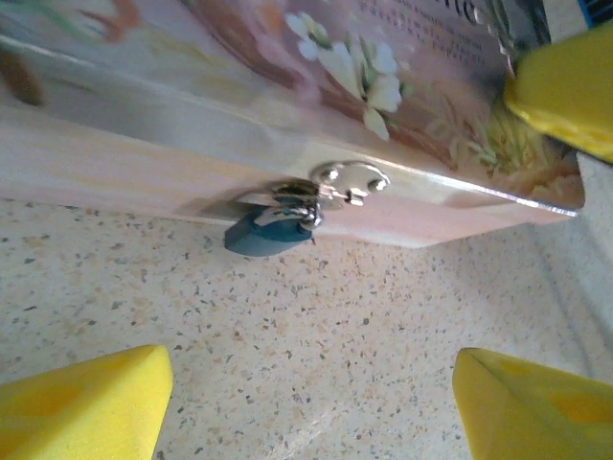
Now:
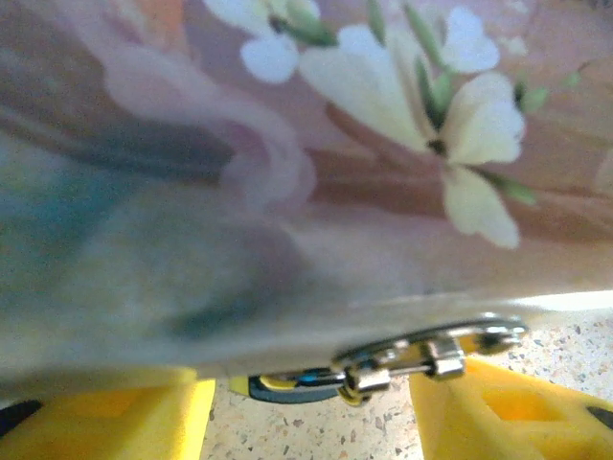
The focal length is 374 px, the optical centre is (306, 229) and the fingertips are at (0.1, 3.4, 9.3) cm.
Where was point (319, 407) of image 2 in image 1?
[256, 269]
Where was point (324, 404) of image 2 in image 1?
[260, 267]
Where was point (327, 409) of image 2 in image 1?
[261, 272]
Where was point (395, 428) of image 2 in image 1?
[303, 295]
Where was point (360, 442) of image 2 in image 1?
[280, 297]
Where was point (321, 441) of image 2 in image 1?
[255, 290]
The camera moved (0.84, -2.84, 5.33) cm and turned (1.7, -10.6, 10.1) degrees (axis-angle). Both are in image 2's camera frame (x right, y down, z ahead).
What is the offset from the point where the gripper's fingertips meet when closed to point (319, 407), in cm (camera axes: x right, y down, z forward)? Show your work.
Match in image 1: (256, 269)
Lens distortion: small
Without the rotation = (256, 269) rotated by (-1.7, 10.6, -10.1) degrees = (334, 282)
Disparity in y = 282 - 407 = -125 px
Pixels from centre = 282 - 229 = 53 px
Depth = (focal length * move down - pixels from centre * move ahead) / disparity = (374 * (-2.84) - 53 * 5.33) / (-125) = (-1062.16 - 282.49) / (-125) = -1344.65 / (-125) = 10.8 cm
Right of the camera = (x - centre x) * depth / focal length = (319 - 306) * 10.8 / 374 = 0.4 cm
Down from the camera = (y - centre y) * depth / focal length = (407 - 229) * 10.8 / 374 = 5.1 cm
Offset = (right, down, depth) - fingertips = (0.4, 5.1, 10.8) - (0.1, 3.4, 9.3) = (0.3, 1.7, 1.5) cm
Is that point where the fingertips would close? no
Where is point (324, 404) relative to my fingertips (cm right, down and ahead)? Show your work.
Match in image 1: (260, 267)
Lens distortion: small
Without the rotation = (260, 267) rotated by (-1.7, 10.6, -10.1) degrees = (337, 279)
Disparity in y = 279 - 404 = -125 px
Pixels from centre = 279 - 229 = 50 px
Depth = (focal length * move down - pixels from centre * move ahead) / disparity = (374 * (-2.84) - 50 * 5.33) / (-125) = (-1062.16 - 266.5) / (-125) = -1328.66 / (-125) = 10.6 cm
Right of the camera = (x - centre x) * depth / focal length = (324 - 306) * 10.6 / 374 = 0.5 cm
Down from the camera = (y - centre y) * depth / focal length = (404 - 229) * 10.6 / 374 = 5.0 cm
Offset = (right, down, depth) - fingertips = (0.5, 5.0, 10.6) - (0.1, 3.4, 9.3) = (0.4, 1.6, 1.3) cm
Is that point where the fingertips would close? no
